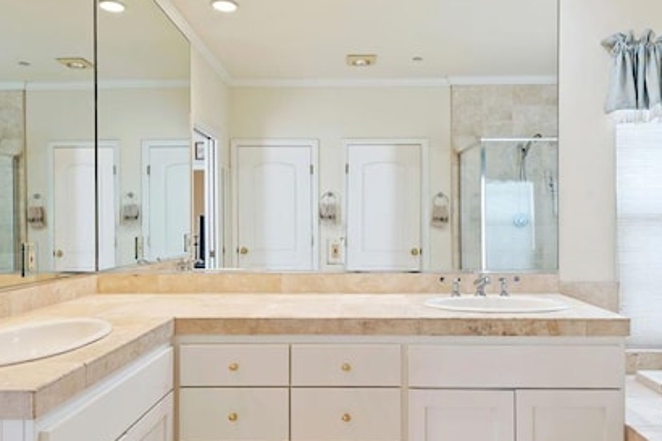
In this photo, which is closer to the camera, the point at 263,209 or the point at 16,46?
the point at 16,46

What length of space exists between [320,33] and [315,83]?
0.24m

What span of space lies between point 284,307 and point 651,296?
1714 mm

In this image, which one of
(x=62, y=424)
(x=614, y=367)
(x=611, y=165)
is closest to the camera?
(x=62, y=424)

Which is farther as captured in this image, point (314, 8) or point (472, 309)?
point (314, 8)

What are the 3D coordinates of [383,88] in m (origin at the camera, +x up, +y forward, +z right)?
(0.62, 2.48, 0.25)

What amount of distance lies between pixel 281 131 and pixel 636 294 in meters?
1.83

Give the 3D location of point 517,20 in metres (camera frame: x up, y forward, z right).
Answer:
(0.93, 2.47, 0.87)

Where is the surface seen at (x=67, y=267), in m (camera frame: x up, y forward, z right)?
(-0.20, 2.27, -1.12)

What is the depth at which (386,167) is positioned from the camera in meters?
2.45

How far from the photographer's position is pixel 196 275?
8.40 ft

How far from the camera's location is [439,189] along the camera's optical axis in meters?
2.44

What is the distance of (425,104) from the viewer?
2.45 m

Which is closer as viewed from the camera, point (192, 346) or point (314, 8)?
point (192, 346)

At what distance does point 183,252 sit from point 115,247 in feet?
1.00

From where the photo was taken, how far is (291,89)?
252 cm

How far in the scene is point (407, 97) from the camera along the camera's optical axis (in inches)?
97.0

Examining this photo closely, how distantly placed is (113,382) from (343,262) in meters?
1.22

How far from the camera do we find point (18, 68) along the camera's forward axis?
1939 mm

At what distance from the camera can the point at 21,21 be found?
1958 mm

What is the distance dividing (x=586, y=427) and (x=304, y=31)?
206 centimetres

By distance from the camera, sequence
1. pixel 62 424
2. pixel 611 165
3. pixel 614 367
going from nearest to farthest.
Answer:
pixel 62 424
pixel 614 367
pixel 611 165

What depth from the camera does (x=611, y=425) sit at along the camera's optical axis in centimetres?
186
